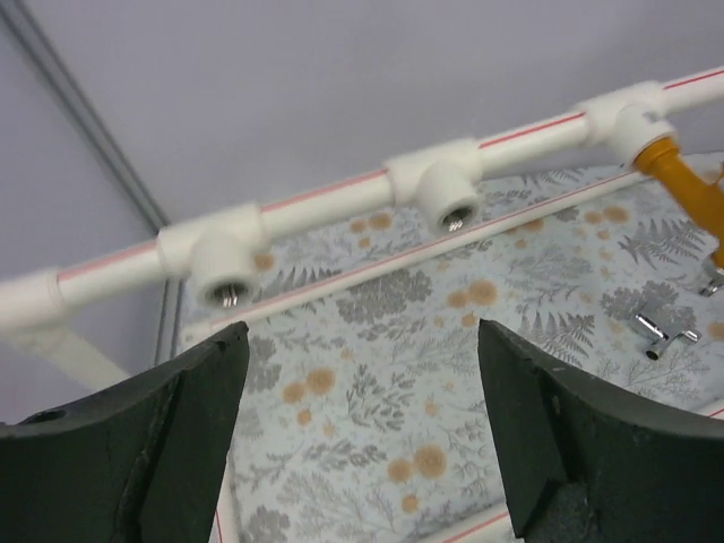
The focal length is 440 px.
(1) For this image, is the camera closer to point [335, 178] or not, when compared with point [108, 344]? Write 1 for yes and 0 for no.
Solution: 0
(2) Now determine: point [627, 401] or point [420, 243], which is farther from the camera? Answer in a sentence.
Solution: I'd go with point [420, 243].
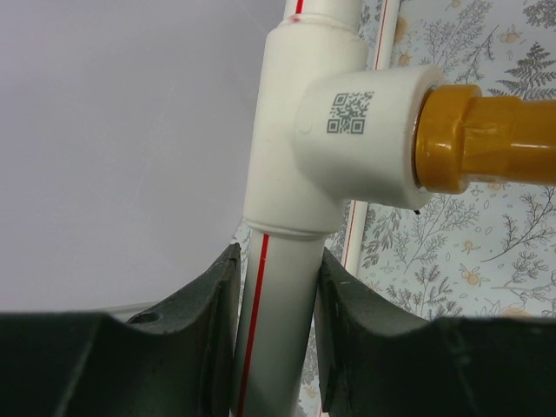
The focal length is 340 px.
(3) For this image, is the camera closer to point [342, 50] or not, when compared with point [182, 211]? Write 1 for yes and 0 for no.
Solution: 1
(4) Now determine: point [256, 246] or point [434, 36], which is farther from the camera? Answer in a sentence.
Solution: I'd go with point [434, 36].
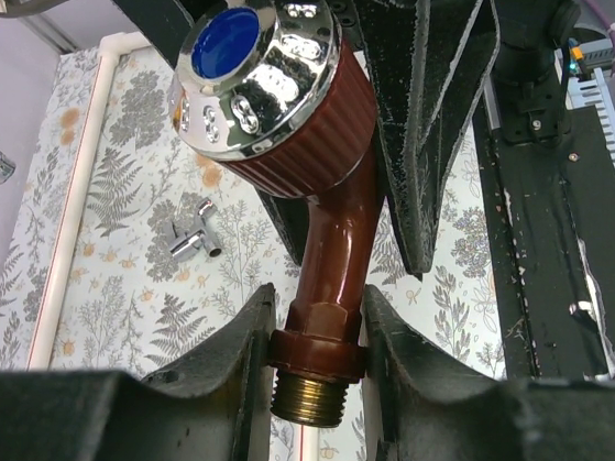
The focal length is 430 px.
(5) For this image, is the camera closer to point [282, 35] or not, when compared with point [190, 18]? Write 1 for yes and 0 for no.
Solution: 1
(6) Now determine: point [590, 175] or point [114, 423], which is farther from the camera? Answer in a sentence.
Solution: I'd go with point [590, 175].
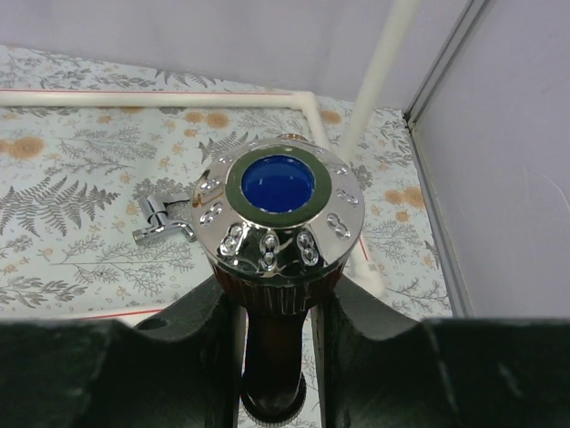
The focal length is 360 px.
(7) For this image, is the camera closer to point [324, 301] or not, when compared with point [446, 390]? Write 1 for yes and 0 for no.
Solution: 0
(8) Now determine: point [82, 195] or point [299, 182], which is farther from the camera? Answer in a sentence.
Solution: I'd go with point [82, 195].
